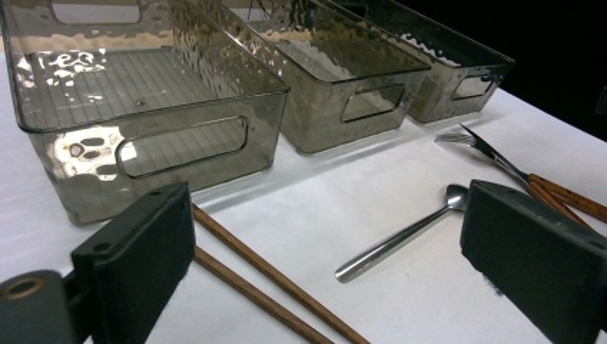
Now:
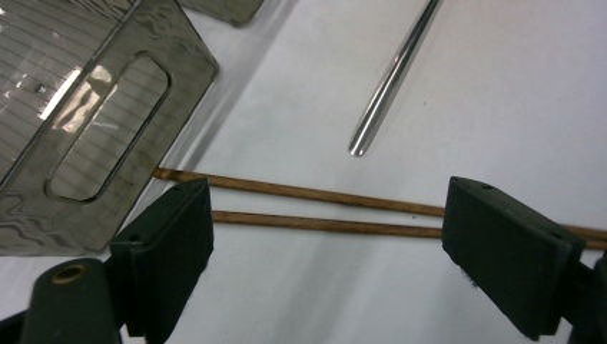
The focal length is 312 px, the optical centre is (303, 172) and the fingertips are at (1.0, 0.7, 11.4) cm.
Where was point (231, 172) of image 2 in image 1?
[235, 233]
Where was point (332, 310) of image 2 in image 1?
out of view
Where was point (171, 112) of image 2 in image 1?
[218, 169]
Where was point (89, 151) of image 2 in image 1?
[151, 153]
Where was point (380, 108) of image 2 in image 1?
[373, 257]
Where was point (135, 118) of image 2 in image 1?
[190, 156]
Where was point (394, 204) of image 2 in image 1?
[354, 334]
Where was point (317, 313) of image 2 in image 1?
out of view
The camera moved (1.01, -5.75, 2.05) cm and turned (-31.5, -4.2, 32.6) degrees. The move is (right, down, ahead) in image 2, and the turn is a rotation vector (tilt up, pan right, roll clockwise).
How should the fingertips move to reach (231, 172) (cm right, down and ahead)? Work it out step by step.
Same point in image 1: (235, 233)
Lens distortion: small
With the camera's turn undone = (235, 233) rotated by (31.5, 4.2, -32.6) degrees = (252, 88)
Disparity in y = 88 - 172 = -84 px
Pixels from centre = 88 - 172 = -84 px
Depth = (focal length * move down - pixels from centre * move ahead) / disparity = (312 * (-5.75) - (-84) * 2.05) / (-84) = (-1794 - (-172.2)) / (-84) = -1621.8 / (-84) = 19.3 cm
Right of the camera = (x - centre x) * depth / focal length = (231 - 303) * 19.3 / 312 = -4.5 cm
Down from the camera = (y - centre y) * depth / focal length = (172 - 172) * 19.3 / 312 = 0.0 cm
Offset = (right, down, depth) - fingertips = (-4.5, 0.0, 19.3) - (1.0, 0.7, 11.4) = (-5.5, -0.7, 7.9) cm
Is that point where the fingertips would close? no
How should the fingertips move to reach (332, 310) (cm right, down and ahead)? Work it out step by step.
Same point in image 1: out of view, so can't triangulate
Depth by eye ≈ 16.2 cm
Right of the camera = (x - centre x) * depth / focal length = (332 - 303) * 16.2 / 312 = 1.5 cm
Down from the camera = (y - centre y) * depth / focal length = (310 - 172) * 16.2 / 312 = 7.2 cm
Offset = (right, down, depth) - fingertips = (1.5, 7.2, 16.2) - (1.0, 0.7, 11.4) = (0.5, 6.5, 4.8) cm
Is that point where the fingertips would close? no
